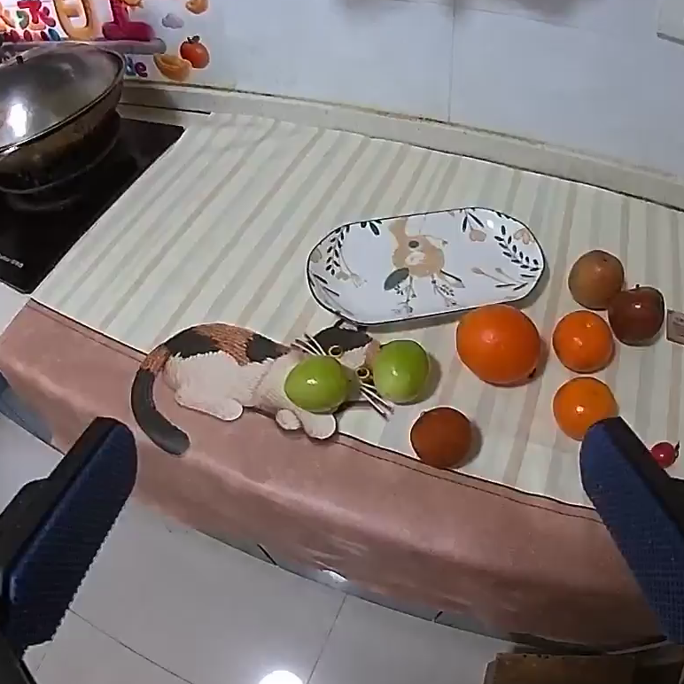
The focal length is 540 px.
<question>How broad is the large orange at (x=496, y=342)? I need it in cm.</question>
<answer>approximately 8.4 centimetres</answer>
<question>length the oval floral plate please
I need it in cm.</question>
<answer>approximately 28.4 centimetres</answer>
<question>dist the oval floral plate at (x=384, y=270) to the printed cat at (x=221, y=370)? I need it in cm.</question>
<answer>approximately 22.5 centimetres</answer>
